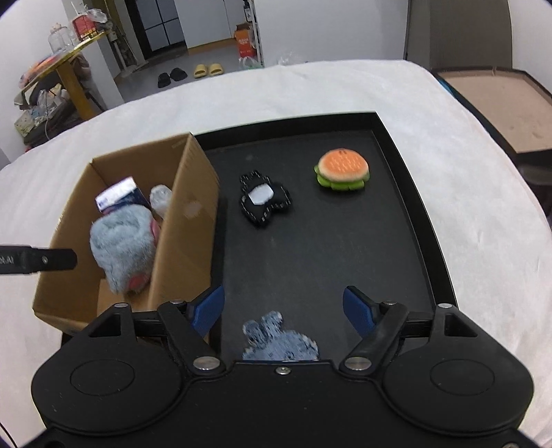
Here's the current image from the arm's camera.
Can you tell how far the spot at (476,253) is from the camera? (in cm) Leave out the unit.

22.6

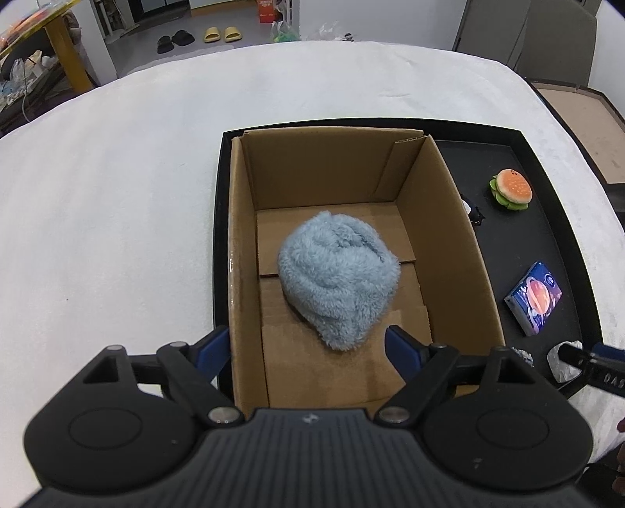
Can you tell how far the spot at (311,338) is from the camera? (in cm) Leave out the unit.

22.1

